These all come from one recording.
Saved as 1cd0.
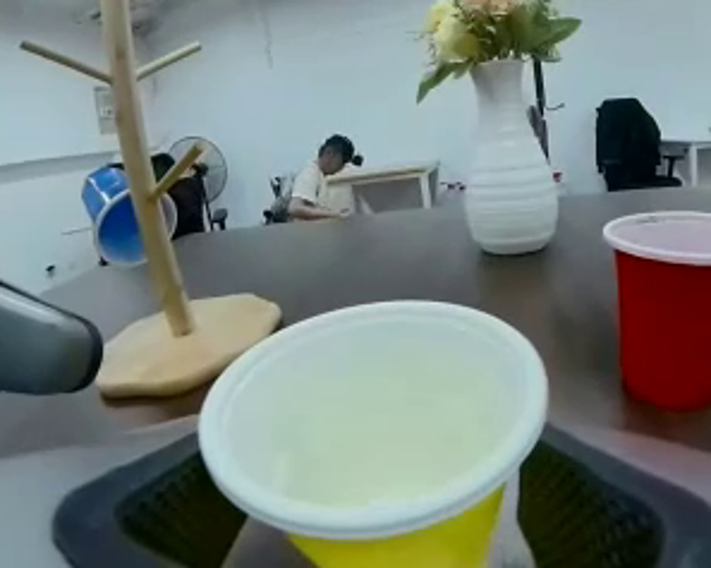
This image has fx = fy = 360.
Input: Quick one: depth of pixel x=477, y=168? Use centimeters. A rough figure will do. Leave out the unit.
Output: 34
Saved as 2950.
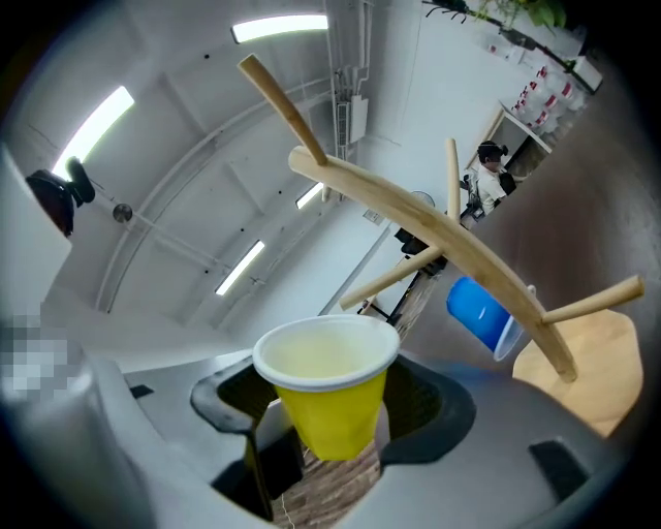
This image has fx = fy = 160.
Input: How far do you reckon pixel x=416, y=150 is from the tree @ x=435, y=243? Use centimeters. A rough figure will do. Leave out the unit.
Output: 378
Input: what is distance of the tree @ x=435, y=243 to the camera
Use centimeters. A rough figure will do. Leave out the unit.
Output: 8
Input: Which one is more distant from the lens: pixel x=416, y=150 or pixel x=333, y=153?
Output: pixel x=333, y=153
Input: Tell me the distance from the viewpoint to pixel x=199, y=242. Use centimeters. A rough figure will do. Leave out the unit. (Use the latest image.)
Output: 215
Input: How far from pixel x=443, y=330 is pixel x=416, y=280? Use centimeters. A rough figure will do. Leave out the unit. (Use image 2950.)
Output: 379
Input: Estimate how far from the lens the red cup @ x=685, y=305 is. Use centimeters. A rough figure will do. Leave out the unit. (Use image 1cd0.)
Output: 10
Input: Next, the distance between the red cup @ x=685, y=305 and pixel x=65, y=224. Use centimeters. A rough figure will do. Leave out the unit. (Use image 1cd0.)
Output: 435
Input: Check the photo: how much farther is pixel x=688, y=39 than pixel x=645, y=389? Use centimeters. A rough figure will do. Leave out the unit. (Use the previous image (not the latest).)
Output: 187
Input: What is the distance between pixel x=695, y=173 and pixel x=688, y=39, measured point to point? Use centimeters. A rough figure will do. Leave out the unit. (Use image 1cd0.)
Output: 131
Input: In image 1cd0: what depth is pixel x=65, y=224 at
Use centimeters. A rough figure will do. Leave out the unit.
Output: 314
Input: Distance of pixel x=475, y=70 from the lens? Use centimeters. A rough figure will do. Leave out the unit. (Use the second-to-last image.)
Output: 31
